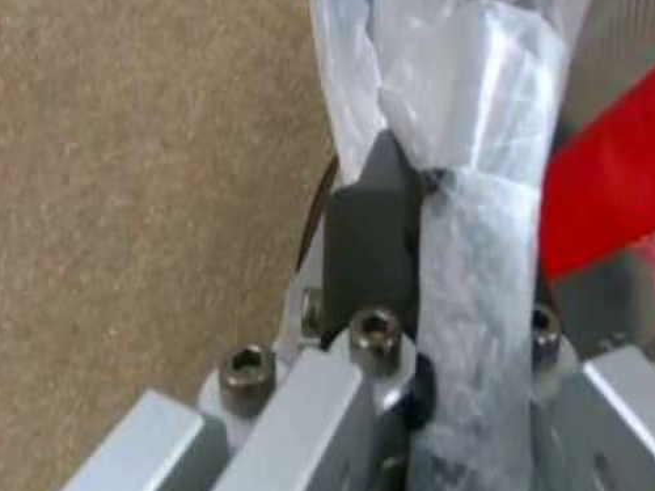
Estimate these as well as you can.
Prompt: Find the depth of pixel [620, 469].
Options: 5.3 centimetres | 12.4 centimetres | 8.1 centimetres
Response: 8.1 centimetres

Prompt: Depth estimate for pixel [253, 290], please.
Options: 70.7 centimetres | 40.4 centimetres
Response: 40.4 centimetres

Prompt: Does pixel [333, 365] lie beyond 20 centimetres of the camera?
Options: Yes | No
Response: No

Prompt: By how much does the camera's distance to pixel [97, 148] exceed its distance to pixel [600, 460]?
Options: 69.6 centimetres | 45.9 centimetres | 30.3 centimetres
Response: 30.3 centimetres

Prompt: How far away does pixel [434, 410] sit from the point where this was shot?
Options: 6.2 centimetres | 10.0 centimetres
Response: 10.0 centimetres

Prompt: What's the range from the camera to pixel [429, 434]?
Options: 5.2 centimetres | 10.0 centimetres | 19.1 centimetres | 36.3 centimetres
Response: 10.0 centimetres

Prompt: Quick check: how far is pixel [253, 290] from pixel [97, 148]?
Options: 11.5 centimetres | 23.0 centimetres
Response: 11.5 centimetres

